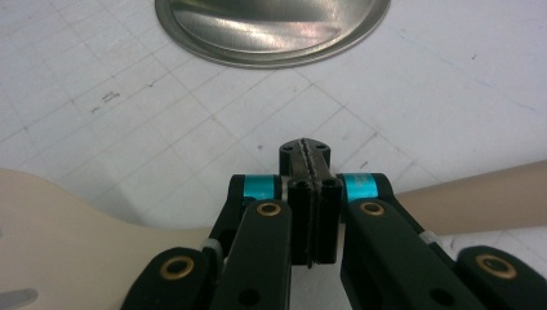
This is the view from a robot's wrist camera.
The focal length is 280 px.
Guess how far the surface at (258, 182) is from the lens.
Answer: 8.0 cm
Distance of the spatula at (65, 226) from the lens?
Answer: 9.5 cm
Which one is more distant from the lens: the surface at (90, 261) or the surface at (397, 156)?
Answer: the surface at (397, 156)
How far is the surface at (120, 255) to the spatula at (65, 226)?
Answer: 2.3 cm
